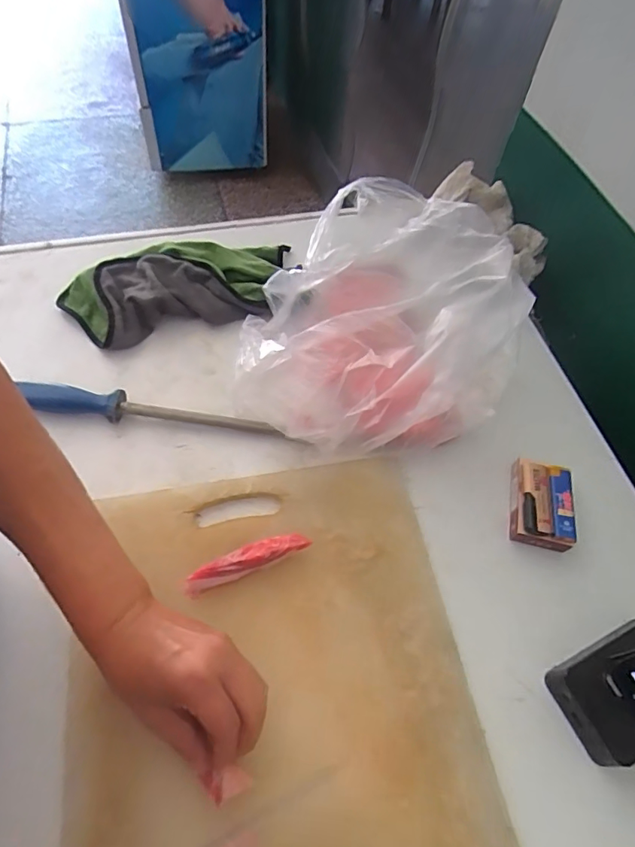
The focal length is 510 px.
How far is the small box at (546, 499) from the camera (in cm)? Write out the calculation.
Opposite edges: (543, 464), (543, 548)
True size: about 8.8 cm
Apparent size = 548 - 464 = 84 px
Distance from the camera = focal length * true size / apparent size = 510 * 8.8 / 84 = 53.4 cm
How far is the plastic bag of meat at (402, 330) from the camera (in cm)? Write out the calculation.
Opposite edges: (246, 319), (525, 319)
True size: about 30.5 cm
Apparent size = 525 - 246 = 279 px
Distance from the camera = focal length * true size / apparent size = 510 * 30.5 / 279 = 55.8 cm
